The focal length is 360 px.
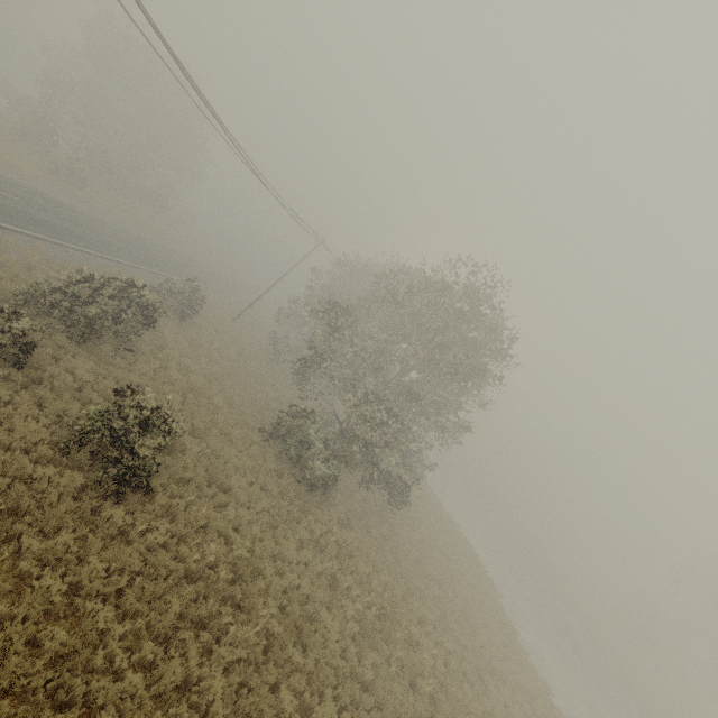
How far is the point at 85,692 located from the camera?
22.4 ft

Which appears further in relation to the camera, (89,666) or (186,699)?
(186,699)

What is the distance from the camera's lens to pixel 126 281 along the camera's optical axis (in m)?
15.7

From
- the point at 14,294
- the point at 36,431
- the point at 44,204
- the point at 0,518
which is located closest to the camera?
the point at 0,518

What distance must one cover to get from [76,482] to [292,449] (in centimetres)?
963

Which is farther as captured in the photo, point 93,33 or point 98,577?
point 93,33

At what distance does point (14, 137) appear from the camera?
30344mm

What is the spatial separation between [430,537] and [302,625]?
17.3m

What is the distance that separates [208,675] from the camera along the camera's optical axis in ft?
27.1

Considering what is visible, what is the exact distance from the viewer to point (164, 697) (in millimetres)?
7406

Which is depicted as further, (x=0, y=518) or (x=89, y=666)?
(x=0, y=518)

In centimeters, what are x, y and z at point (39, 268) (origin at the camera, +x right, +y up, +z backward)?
(-1503, 425, -1691)

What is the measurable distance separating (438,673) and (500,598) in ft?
52.3

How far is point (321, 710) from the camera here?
377 inches

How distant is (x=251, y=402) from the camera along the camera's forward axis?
2311cm

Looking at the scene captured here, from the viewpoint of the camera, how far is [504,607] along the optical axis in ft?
92.9

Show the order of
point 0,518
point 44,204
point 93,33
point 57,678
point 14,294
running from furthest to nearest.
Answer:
point 93,33, point 44,204, point 14,294, point 0,518, point 57,678

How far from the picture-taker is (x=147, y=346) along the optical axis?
18516 mm
